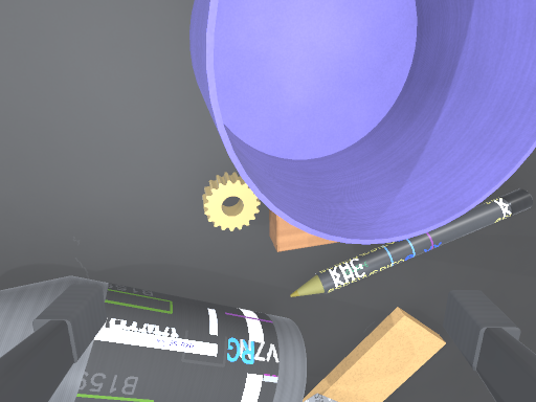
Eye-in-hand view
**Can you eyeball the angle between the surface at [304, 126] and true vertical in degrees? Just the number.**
90

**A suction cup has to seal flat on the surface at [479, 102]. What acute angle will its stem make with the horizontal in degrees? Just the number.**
0

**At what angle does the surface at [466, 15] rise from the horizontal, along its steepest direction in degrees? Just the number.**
90

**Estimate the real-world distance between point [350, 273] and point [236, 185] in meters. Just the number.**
0.083

